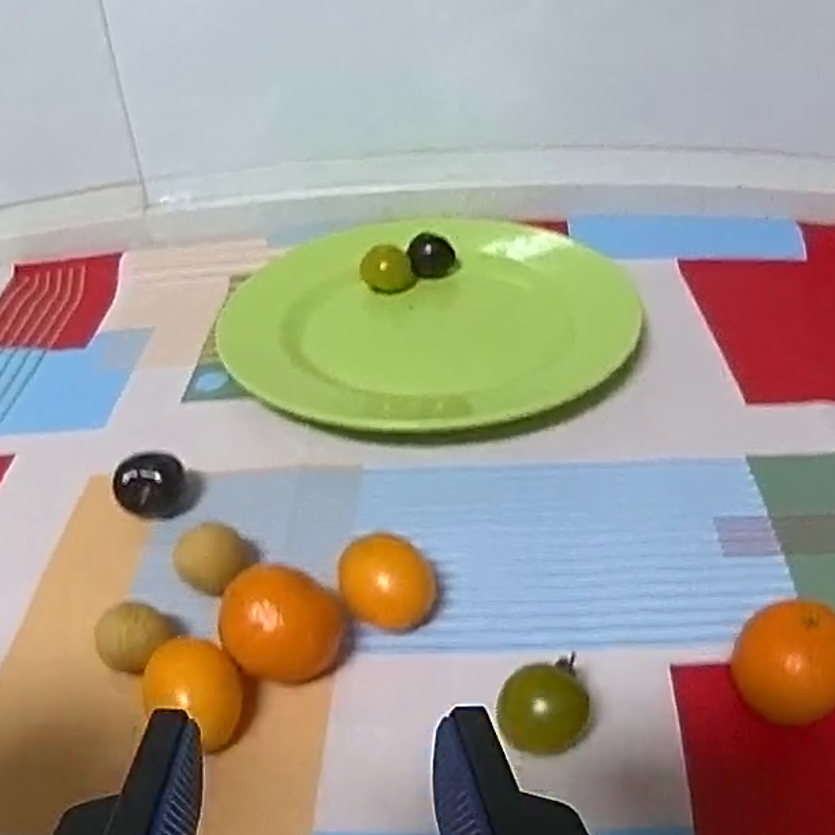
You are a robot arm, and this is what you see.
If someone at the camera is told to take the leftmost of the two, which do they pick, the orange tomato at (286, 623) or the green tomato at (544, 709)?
The orange tomato.

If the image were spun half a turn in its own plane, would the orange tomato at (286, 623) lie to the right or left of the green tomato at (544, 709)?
Right.

